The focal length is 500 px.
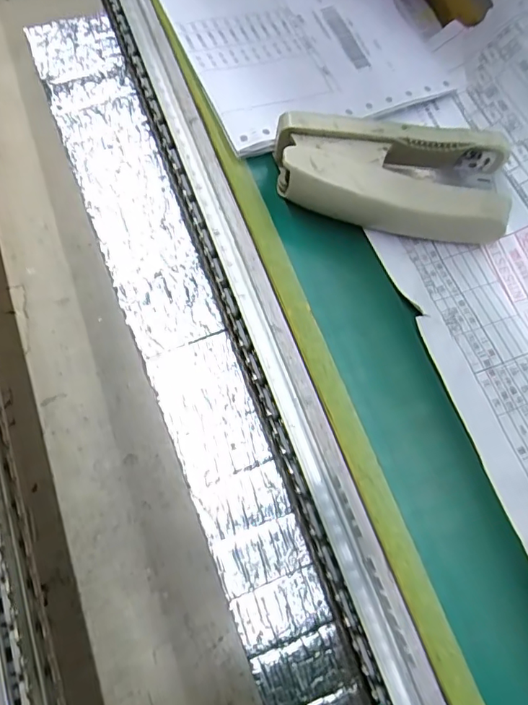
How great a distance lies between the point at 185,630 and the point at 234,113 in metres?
0.296

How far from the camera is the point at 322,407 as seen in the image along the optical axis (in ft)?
0.735

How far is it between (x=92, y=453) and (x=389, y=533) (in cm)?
21.0

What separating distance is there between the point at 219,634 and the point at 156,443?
123mm

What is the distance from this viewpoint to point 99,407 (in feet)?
1.142

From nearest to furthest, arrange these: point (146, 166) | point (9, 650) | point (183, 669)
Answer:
1. point (9, 650)
2. point (183, 669)
3. point (146, 166)

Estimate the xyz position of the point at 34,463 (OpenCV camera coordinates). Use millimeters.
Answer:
(-150, 72, 328)

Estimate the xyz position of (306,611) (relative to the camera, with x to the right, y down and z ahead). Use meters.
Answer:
(0.025, 0.153, 0.296)

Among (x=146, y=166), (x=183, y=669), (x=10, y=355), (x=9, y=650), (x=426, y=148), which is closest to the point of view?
(x=9, y=650)

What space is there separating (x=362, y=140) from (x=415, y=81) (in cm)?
8.0

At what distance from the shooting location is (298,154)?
0.240 meters

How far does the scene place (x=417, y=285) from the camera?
9.82 inches

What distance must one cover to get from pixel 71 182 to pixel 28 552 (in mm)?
279

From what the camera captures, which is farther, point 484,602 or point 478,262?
point 478,262

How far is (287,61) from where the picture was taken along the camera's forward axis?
0.295 metres

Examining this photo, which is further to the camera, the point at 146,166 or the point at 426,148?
the point at 146,166

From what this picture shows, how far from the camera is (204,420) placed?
0.333 metres

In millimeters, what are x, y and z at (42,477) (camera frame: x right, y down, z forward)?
(-144, 81, 325)

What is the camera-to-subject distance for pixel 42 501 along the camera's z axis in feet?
1.052

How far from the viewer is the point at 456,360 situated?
0.238m

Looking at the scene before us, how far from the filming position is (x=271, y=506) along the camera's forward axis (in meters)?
0.316

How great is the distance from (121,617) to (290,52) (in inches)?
13.83

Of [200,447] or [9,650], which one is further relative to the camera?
[200,447]
